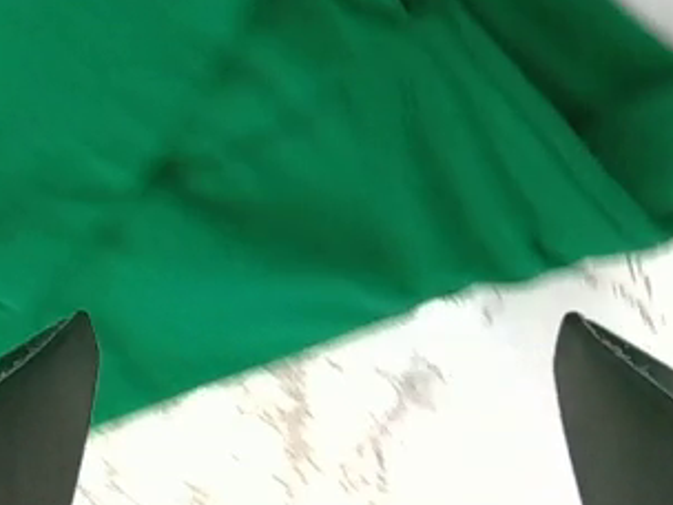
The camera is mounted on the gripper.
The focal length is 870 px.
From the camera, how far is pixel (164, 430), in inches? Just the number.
11.1
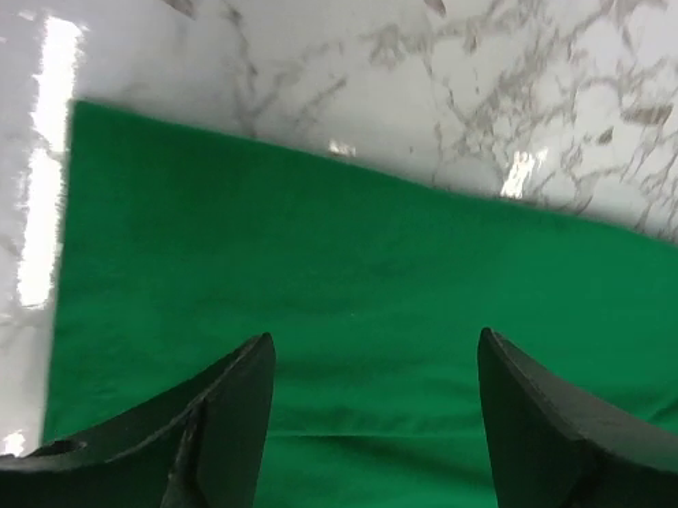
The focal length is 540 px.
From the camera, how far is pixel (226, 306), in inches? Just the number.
7.5
